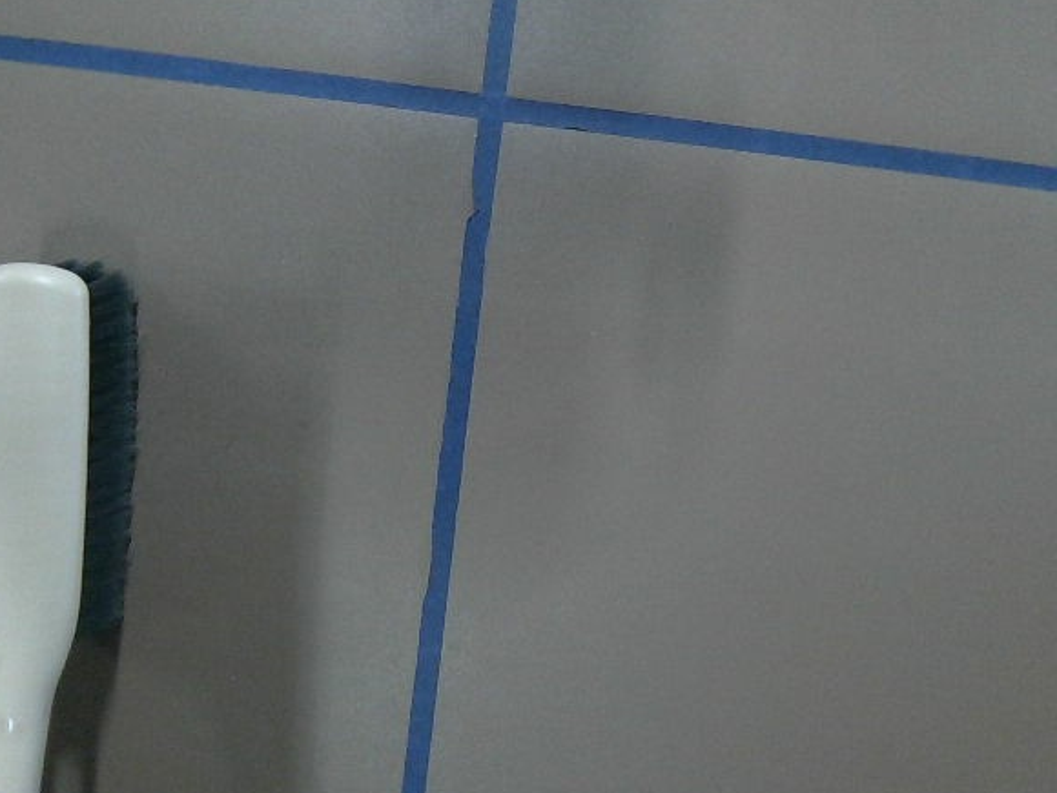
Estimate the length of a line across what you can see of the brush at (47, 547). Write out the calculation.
True span: about 18.7 cm
Endpoints: (40, 782), (57, 266)
Span in the image = sqrt((57 - 40)^2 + (782 - 266)^2) = 516 px
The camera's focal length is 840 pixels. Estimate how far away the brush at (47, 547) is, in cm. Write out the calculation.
Distance = focal length * true span / span in the image = 840 * 18.7 / 516 = 30.4 cm
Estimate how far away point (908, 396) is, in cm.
35.9
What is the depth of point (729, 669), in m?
0.362
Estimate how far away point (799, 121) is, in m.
0.352
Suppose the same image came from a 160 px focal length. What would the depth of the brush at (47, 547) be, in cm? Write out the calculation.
Distance = focal length * true span / span in the image = 160 * 18.7 / 516 = 5.8 cm
